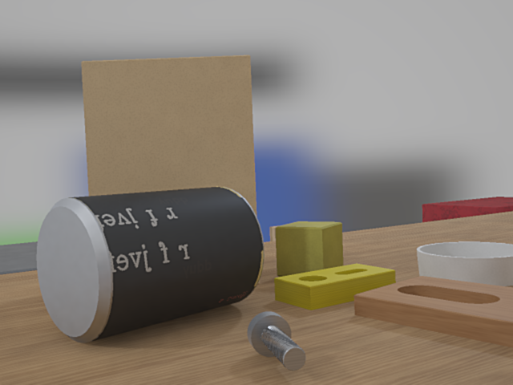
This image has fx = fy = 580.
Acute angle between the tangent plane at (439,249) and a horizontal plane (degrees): 86 degrees
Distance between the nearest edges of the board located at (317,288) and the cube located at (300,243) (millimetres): 25 mm
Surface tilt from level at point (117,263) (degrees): 82 degrees
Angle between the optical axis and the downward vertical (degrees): 87 degrees
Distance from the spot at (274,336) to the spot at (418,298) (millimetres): 102 mm
